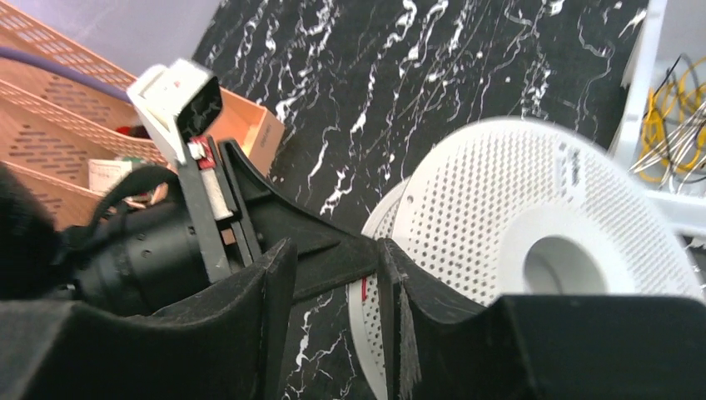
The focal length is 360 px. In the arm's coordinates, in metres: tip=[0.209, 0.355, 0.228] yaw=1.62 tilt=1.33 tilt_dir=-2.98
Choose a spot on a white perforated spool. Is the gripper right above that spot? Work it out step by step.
White perforated spool: pixel (364, 310)
Going straight down, the gripper lands at: (442, 312)
Error right in the image ≈ -0.018 m
Error up in the image ≈ -0.014 m
Image right, in the arm's axes = (cos(yaw), sin(yaw)) = (cos(1.62), sin(1.62)) = (-0.049, 0.999)
Image up, in the arm's axes = (-sin(yaw), cos(yaw)) = (-0.999, -0.049)
Move = error right · image right + error up · image up = -0.018 · (-0.049, 0.999) + (-0.014) · (-0.999, -0.049) = (0.015, -0.017) m
Target = tip + move = (0.209, 0.355) + (0.015, -0.017) = (0.224, 0.338) m
Length of the move = √(0.015² + (-0.017)²) = 0.023 m
Lined up (within 0.02 m)? 0.023 ≥ 0.02, so no
